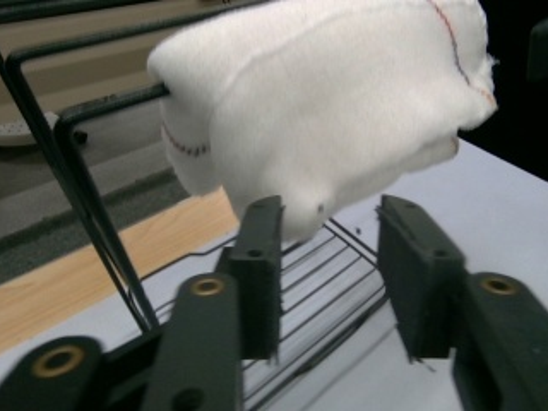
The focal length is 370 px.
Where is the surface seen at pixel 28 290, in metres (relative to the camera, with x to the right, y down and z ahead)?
(-0.251, 0.087, 0.391)

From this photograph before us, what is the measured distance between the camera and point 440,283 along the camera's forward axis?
71 mm

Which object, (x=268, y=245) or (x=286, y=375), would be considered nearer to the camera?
(x=268, y=245)

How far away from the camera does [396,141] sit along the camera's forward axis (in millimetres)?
134

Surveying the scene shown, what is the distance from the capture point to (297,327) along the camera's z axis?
0.337m

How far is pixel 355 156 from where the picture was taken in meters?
0.132

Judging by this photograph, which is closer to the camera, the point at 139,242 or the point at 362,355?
the point at 362,355

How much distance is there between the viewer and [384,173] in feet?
0.454

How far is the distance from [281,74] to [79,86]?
1.334m

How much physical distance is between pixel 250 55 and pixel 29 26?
1.269 m

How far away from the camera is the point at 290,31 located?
0.121 meters

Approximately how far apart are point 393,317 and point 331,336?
0.063m

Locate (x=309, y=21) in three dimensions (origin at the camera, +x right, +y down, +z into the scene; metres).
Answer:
(0.012, -0.061, 0.122)

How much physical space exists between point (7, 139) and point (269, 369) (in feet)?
5.397

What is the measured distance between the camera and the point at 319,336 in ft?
1.083

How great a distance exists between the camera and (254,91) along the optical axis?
0.388 ft

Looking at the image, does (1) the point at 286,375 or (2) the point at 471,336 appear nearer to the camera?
(2) the point at 471,336

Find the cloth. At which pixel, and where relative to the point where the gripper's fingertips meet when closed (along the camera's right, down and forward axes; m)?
(324, 103), offset (0.002, -0.043, 0.015)
